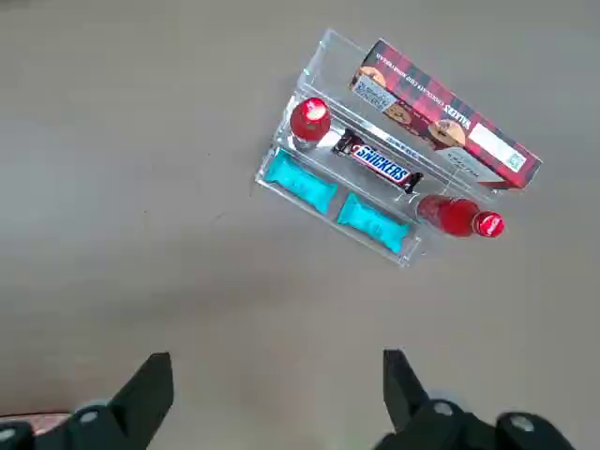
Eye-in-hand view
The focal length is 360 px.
Report the depth value at the bottle at pixel (459, 217). In inches, please. No need to be exact. -> 18 inches
Report the depth value at the red snack box. In inches, please. No need to be exact. -> 16 inches
Let me know the length of the red snack box. In inches, please. No need to be exact. -> 9 inches
I'd like to know the width of the red snack box. In inches, please. No need to be exact. -> 3 inches
